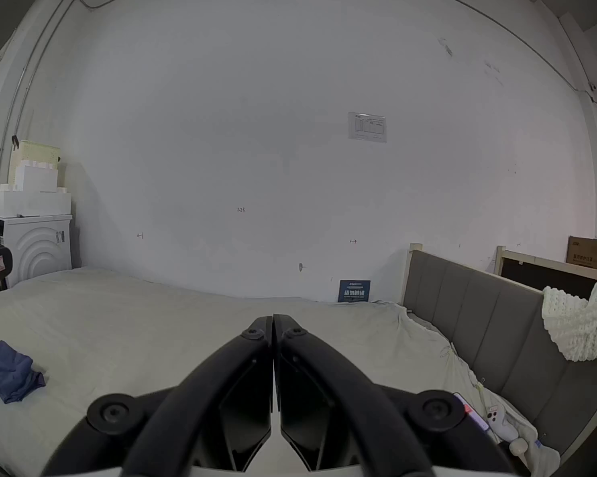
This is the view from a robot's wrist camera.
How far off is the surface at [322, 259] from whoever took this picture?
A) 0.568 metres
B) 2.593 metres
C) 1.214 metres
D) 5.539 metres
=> C) 1.214 metres
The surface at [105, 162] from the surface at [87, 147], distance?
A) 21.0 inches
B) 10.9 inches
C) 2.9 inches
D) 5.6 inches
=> B) 10.9 inches
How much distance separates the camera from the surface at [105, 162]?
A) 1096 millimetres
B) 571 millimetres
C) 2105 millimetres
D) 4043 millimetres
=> A) 1096 millimetres
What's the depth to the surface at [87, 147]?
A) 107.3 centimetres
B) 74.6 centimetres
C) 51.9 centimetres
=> A) 107.3 centimetres
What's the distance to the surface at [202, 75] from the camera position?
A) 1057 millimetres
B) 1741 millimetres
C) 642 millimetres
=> A) 1057 millimetres
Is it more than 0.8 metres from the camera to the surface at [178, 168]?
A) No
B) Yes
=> B) Yes
